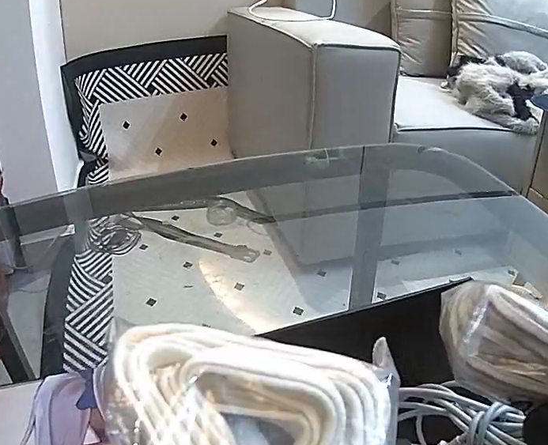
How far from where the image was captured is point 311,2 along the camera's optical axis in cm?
140.1

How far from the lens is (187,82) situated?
154.6 centimetres

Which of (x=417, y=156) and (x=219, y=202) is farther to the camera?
(x=417, y=156)

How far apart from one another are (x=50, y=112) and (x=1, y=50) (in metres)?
0.22

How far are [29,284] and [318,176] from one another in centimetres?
32.5

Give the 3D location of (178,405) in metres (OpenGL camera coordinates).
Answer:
(-0.021, -0.040, -0.100)

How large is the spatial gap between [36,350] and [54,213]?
205 millimetres

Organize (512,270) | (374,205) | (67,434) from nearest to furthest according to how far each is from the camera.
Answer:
(67,434), (512,270), (374,205)

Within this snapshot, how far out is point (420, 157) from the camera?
0.58 meters

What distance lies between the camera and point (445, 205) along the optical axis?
1.625 feet

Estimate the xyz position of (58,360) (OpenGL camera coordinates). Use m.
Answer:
(-0.140, -0.083, -0.280)

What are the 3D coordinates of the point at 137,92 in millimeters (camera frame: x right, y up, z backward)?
(-437, 436, -1506)

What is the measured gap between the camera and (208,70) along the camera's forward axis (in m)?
1.55

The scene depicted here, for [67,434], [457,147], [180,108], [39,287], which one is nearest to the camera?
[67,434]

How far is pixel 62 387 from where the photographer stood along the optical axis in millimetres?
253

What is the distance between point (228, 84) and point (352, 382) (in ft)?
5.02

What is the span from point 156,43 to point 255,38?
0.43m

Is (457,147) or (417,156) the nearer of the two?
(417,156)

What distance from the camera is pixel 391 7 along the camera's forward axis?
4.734 feet

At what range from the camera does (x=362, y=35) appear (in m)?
0.95

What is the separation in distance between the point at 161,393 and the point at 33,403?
191 millimetres

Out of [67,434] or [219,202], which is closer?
[67,434]

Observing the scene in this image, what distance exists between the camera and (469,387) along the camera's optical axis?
4.91 inches
